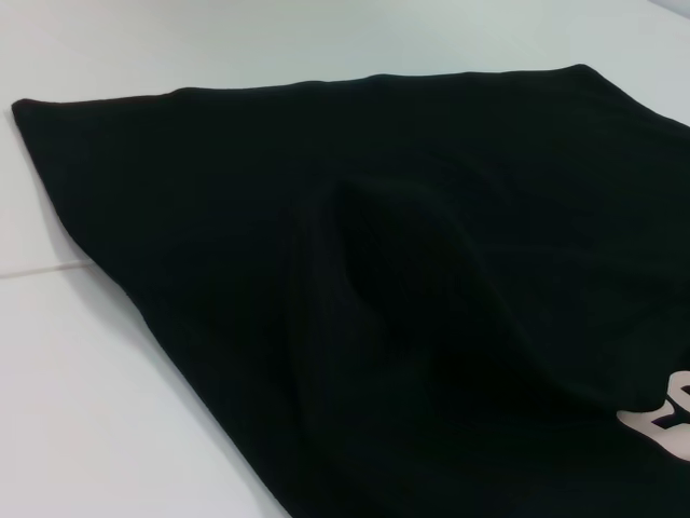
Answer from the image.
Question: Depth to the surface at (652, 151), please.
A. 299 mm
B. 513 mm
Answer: B

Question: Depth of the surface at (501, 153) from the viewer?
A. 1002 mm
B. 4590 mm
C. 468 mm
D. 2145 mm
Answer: C

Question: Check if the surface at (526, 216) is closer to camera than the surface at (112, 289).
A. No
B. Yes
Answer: A

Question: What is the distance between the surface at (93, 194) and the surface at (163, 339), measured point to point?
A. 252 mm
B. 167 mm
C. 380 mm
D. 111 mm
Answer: D

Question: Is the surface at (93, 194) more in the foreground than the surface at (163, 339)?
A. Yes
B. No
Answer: B

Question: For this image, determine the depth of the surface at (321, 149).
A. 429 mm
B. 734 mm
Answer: A

